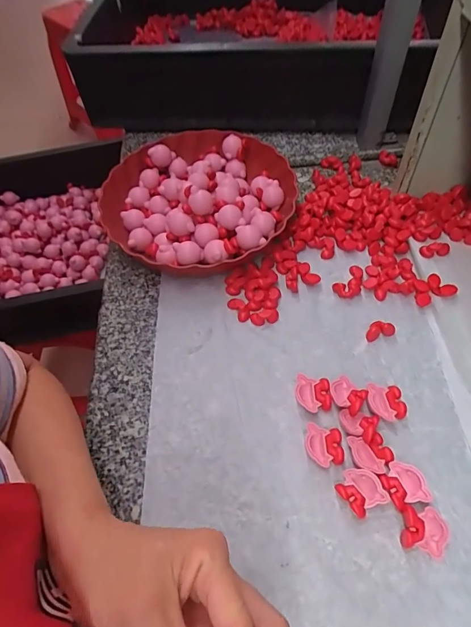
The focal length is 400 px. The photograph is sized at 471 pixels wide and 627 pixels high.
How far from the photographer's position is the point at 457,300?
16.97 inches

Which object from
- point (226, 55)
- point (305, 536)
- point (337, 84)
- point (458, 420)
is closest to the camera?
point (305, 536)

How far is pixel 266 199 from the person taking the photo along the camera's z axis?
1.702 feet

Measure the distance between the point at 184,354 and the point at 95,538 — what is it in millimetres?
227

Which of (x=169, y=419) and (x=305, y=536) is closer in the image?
(x=305, y=536)

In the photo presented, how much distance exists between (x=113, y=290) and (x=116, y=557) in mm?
329

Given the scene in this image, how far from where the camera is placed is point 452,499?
0.340 metres

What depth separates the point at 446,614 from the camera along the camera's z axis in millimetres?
295

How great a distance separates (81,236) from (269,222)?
49.6cm

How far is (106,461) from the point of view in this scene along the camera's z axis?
14.59 inches

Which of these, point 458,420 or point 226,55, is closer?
point 458,420

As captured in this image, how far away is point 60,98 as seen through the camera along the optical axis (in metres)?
1.673

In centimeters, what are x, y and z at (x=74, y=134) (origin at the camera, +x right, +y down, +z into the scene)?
(-81.5, -90.4, 199.7)

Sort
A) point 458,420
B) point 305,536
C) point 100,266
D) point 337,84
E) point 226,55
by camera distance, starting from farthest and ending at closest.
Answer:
point 100,266 → point 337,84 → point 226,55 → point 458,420 → point 305,536

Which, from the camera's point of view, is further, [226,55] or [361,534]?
[226,55]

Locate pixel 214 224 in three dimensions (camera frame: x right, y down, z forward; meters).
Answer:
(-0.025, -0.108, 0.479)

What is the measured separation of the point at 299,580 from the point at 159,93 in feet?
2.385

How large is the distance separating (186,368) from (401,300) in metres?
0.251

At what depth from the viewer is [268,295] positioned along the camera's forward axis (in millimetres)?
451

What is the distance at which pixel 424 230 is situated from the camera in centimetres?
47.0

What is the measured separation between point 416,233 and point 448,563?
33.8 cm

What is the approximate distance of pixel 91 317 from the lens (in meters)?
0.714

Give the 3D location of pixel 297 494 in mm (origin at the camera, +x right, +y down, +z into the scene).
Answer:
(54, 158, 346)
